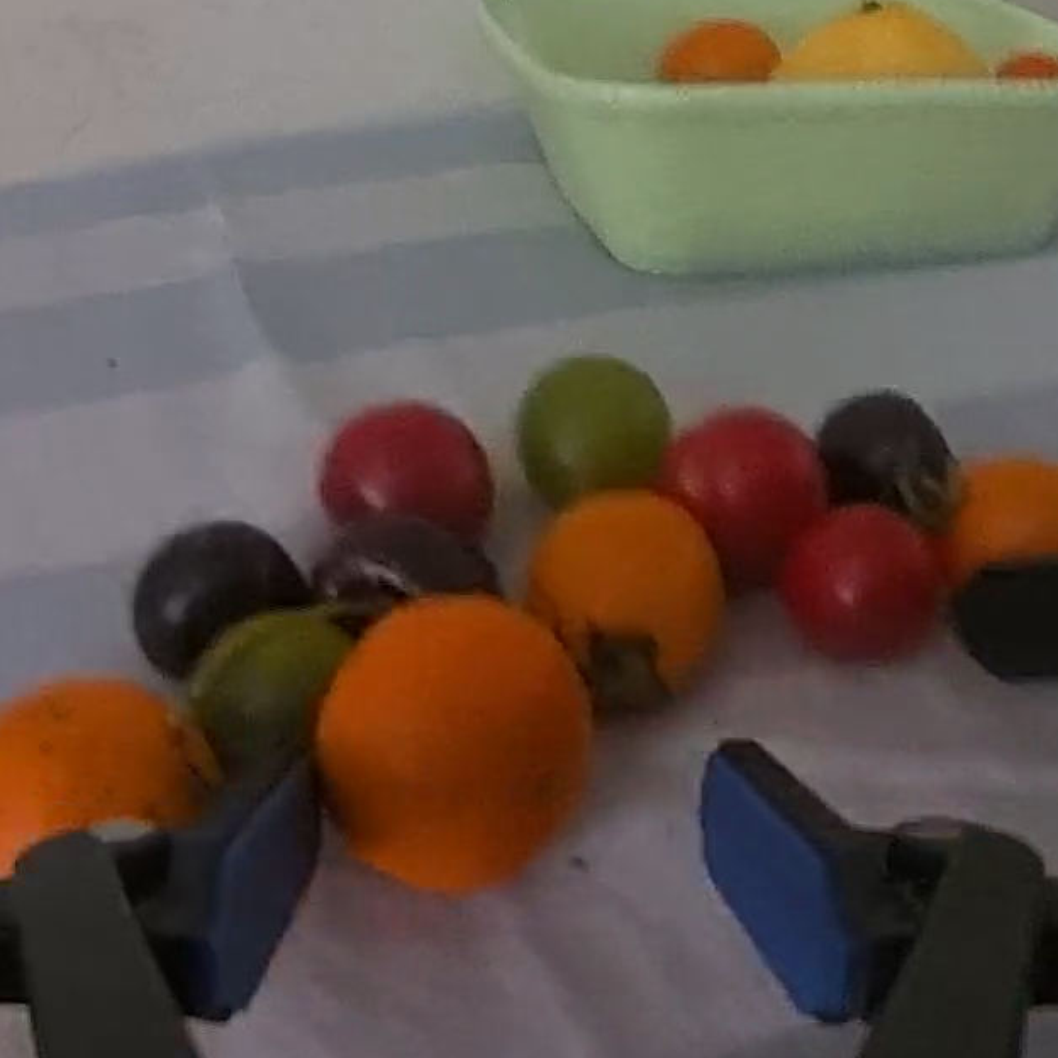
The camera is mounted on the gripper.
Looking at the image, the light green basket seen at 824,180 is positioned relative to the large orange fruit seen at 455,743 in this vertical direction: up.
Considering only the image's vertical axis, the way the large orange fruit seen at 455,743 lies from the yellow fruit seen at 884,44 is down.
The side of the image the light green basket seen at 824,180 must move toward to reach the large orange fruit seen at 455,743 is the left.
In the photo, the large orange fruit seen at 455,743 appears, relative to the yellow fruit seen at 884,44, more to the left.
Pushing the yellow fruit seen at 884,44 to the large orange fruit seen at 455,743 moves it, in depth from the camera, closer
